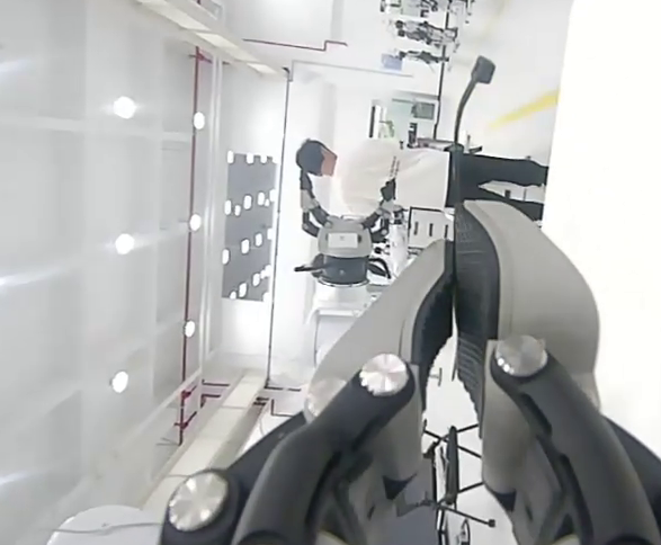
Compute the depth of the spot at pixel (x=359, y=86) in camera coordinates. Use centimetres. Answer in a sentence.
The range from the camera to the spot at pixel (x=359, y=86) is 697.7 centimetres.
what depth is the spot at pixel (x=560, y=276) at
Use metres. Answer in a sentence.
In camera coordinates, the spot at pixel (x=560, y=276) has a depth of 0.095 metres.
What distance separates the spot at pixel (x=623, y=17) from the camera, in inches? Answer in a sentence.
The spot at pixel (x=623, y=17) appears at a camera distance of 21.4 inches.
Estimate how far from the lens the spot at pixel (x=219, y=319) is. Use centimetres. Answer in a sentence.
In this image, the depth of the spot at pixel (x=219, y=319) is roughly 778.8 centimetres.
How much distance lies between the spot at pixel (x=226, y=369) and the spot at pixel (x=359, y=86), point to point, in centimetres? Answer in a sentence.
Between the spot at pixel (x=226, y=369) and the spot at pixel (x=359, y=86), the distance is 447.5 centimetres.
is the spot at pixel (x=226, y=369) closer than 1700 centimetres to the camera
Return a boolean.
true
